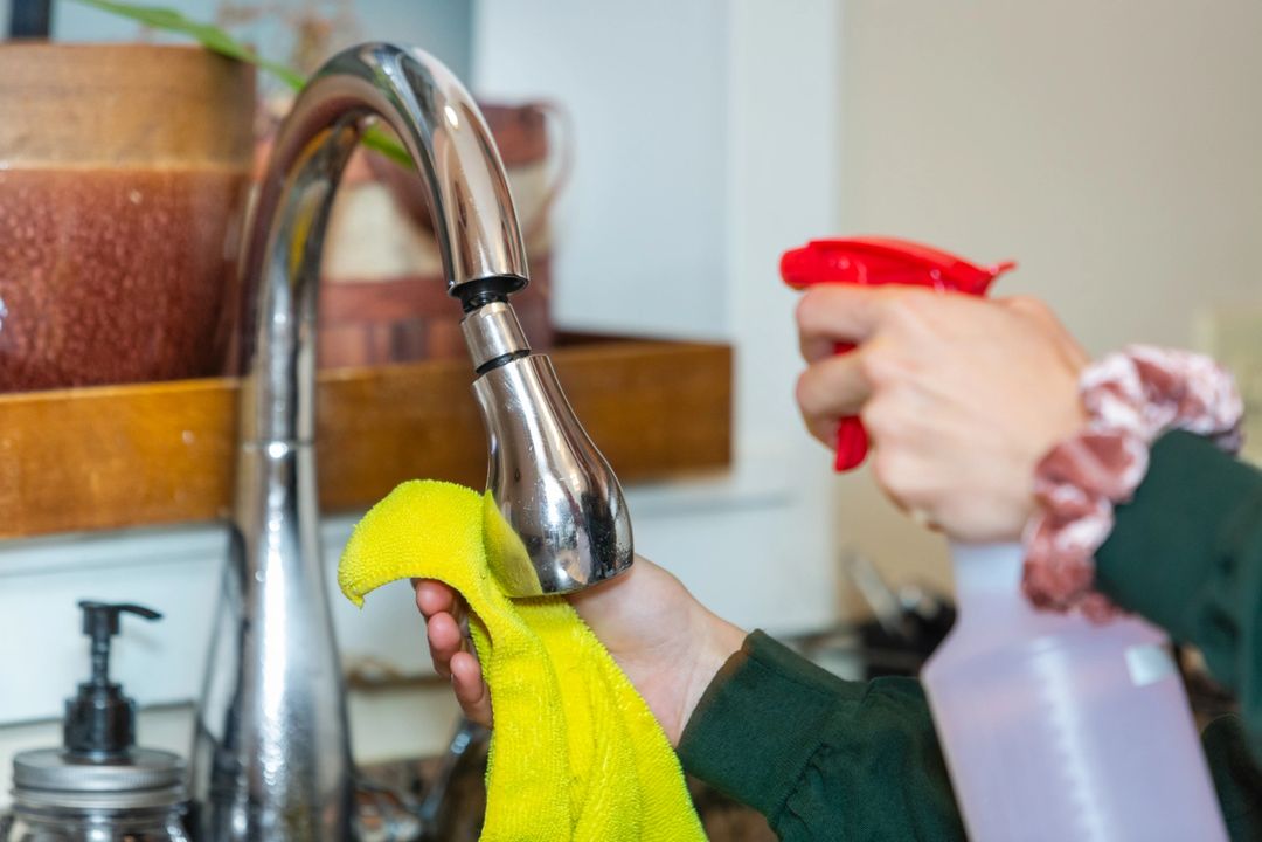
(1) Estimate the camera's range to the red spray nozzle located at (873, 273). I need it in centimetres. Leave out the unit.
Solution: 88.5
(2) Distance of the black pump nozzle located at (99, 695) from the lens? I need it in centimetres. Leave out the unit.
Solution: 99.6
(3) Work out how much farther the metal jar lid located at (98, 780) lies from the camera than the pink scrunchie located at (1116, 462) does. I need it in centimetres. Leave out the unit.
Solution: 15.6
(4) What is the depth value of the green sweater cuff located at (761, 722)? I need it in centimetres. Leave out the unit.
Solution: 102.2
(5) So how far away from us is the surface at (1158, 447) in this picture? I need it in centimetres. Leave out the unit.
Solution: 82.6
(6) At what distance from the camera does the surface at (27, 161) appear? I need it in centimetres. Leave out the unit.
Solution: 102.9
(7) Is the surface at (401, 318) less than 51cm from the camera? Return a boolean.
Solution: false
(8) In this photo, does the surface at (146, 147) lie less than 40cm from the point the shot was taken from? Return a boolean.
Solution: false
